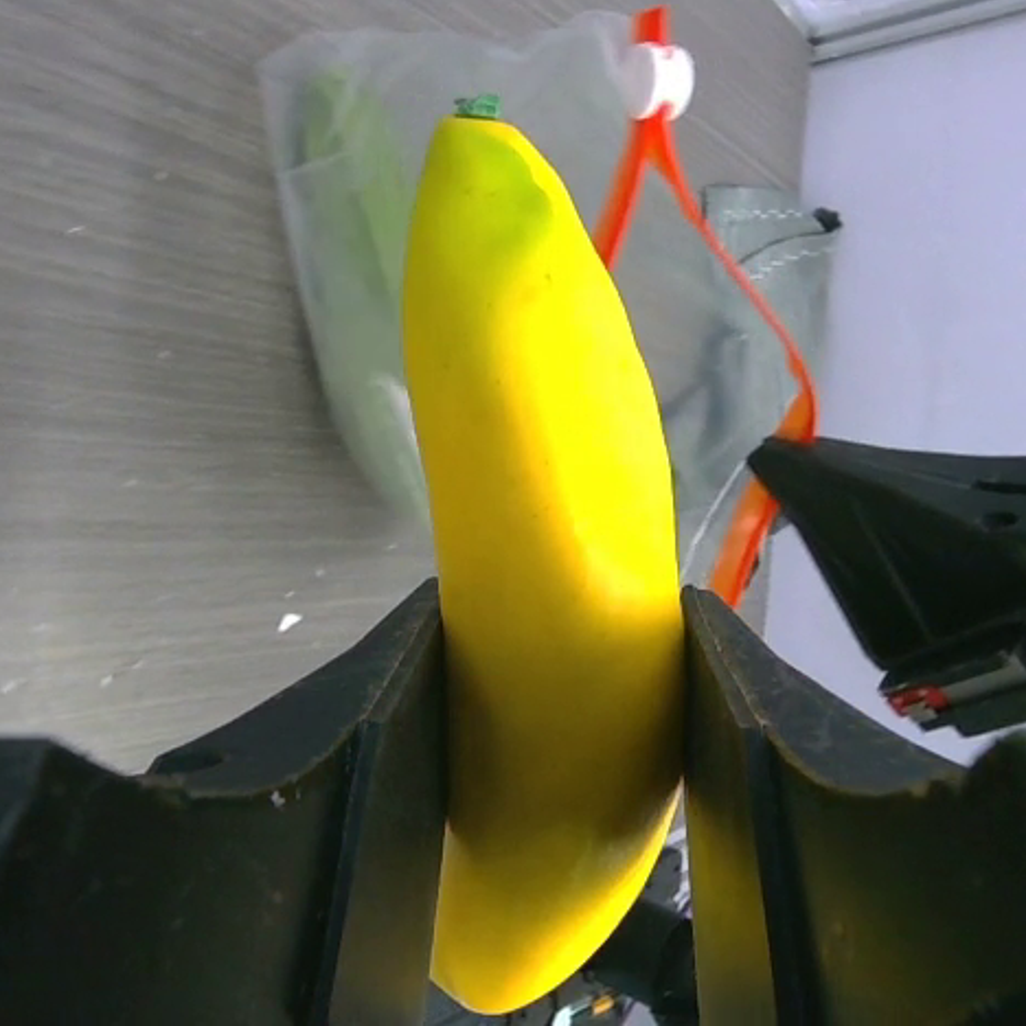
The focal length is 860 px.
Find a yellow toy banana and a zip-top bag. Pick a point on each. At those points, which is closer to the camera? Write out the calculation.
Yellow toy banana: at (542, 457), depth: about 10.4 cm
Zip-top bag: at (728, 369), depth: about 66.9 cm
Depths: 10.4 < 66.9
Closer: yellow toy banana
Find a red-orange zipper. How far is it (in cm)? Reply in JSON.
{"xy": [799, 415], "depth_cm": 28.6}
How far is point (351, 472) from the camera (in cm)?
42.3
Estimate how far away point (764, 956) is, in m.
0.07
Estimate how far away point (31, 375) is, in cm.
30.8
